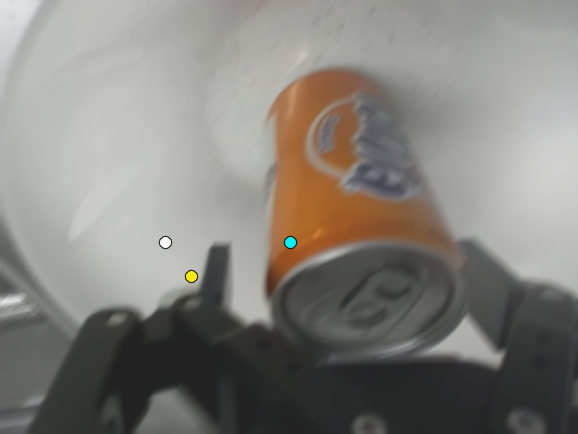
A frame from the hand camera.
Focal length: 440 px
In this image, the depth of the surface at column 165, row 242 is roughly 20.4 centimeters.
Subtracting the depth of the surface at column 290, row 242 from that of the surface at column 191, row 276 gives 9.5 centimeters.
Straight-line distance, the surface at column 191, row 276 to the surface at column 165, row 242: 2.5 centimeters.
